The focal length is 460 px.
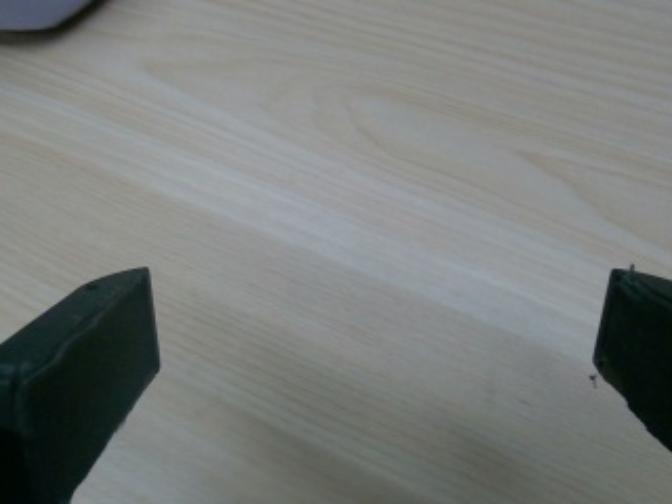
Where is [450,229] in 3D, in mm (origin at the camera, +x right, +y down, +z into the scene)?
(38, -7, 153)

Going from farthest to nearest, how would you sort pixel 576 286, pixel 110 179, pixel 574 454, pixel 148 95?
pixel 148 95, pixel 110 179, pixel 576 286, pixel 574 454

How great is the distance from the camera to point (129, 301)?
7.6cm

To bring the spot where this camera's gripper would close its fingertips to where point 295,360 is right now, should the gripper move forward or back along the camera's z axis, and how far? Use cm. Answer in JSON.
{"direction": "forward", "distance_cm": 2.1}

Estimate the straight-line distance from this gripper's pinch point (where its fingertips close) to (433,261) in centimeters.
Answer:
4.2

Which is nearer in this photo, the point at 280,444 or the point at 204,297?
the point at 280,444

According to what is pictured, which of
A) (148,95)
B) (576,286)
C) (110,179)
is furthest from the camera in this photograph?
(148,95)

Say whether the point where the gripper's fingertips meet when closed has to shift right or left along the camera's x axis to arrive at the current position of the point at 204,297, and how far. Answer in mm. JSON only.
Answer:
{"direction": "left", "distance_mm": 50}

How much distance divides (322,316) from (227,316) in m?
0.029

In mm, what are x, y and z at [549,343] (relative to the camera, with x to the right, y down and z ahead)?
(63, 27, 134)

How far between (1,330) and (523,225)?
0.170m

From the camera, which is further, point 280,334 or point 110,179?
point 110,179

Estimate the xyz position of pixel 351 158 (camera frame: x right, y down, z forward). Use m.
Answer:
(0.006, -0.034, 0.169)

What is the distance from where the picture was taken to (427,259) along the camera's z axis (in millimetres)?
148

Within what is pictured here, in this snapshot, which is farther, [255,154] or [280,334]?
[255,154]

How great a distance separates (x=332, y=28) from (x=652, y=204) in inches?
5.79

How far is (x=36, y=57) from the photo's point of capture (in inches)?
7.80

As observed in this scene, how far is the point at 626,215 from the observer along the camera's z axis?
15.5 centimetres

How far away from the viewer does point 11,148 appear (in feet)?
0.570

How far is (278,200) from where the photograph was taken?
0.160 m

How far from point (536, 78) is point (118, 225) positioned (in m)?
0.172

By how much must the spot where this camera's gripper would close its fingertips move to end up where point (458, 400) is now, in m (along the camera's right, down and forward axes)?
(0.026, 0.035, 0.015)

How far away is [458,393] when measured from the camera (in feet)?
0.420

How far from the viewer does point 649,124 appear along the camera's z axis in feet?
0.572

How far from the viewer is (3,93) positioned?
18.8cm

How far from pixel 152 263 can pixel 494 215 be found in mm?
116
